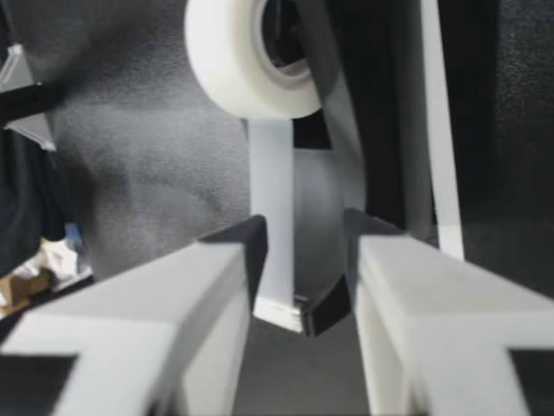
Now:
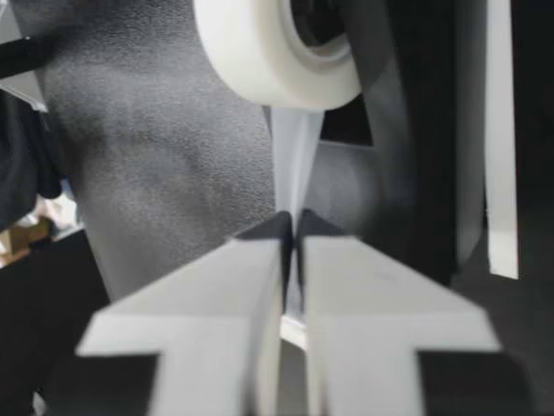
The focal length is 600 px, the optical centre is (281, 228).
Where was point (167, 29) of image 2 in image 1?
[165, 69]
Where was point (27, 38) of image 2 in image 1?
[39, 83]
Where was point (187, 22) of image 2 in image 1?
[182, 62]
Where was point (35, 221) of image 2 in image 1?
[35, 272]
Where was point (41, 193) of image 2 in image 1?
[45, 236]
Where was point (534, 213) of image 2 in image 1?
[473, 207]
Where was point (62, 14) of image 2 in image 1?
[71, 61]
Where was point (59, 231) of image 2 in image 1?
[60, 281]
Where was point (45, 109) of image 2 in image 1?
[53, 148]
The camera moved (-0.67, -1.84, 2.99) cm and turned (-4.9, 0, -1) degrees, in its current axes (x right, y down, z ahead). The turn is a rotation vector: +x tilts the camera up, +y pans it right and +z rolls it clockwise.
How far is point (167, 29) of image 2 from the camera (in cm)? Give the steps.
In image 1: (165, 69)
Lens distortion: small
Without the rotation = (165, 69) rotated by (4.9, 0, 1) degrees = (165, 11)
Shift in y = 11 - 29 = -18 px
Pixels from centre = 11 - 228 = -217 px
Depth = (focal length × move down - pixels from centre × move ahead) / shift = (600 × (-1.84) - (-217) × 2.99) / (-18) = (-1104 - (-648.83)) / (-18) = -455.17 / (-18) = 25.3 cm
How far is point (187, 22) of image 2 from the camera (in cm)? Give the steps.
In image 1: (182, 62)
Lens distortion: small
Without the rotation = (182, 62) rotated by (4.9, 0, 1) degrees = (183, 4)
Shift in y = 4 - 22 = -18 px
Pixels from centre = 4 - 228 = -224 px
Depth = (focal length × move down - pixels from centre × move ahead) / shift = (600 × (-1.84) - (-224) × 2.99) / (-18) = (-1104 - (-669.76)) / (-18) = -434.24 / (-18) = 24.1 cm
